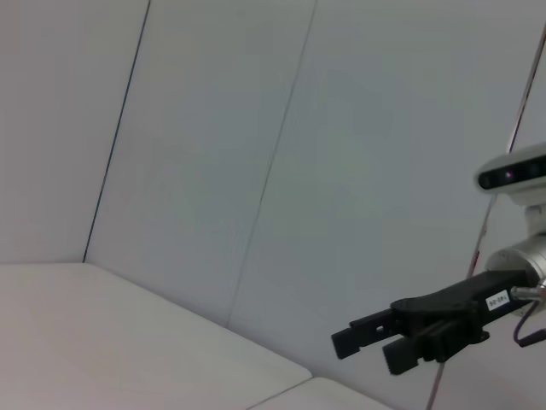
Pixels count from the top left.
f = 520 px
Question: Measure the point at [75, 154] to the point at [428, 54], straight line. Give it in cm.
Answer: Approx. 68.6 cm

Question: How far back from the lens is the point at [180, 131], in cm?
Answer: Approx. 104.9 cm

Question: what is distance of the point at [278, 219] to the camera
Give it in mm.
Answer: Approx. 931 mm

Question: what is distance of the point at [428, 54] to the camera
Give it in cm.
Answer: Approx. 81.9 cm

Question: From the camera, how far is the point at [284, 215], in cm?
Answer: Approx. 92.6 cm

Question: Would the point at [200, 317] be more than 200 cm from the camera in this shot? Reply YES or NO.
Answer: NO

